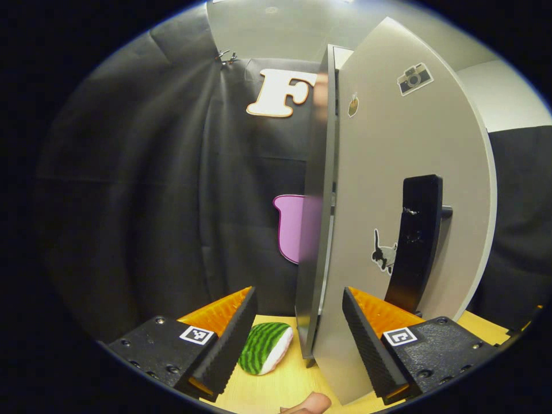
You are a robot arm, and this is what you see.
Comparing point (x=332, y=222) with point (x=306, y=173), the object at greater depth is point (x=306, y=173).
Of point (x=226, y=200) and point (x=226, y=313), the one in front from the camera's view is point (x=226, y=313).
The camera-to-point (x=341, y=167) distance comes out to 284 millimeters.
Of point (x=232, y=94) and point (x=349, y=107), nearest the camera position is point (x=349, y=107).
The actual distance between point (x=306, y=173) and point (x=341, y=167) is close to 319 millimeters.
